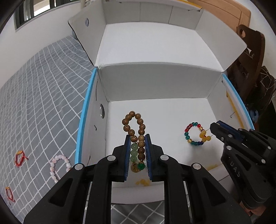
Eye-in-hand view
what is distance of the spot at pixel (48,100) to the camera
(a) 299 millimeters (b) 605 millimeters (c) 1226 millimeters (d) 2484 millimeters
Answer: a
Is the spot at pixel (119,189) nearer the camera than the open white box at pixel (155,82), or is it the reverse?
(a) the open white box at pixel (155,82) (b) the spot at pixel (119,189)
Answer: b
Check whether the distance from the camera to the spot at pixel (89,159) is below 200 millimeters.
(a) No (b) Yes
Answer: b
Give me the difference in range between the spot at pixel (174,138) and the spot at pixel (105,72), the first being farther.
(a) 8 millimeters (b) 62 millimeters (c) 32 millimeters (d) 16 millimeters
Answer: c
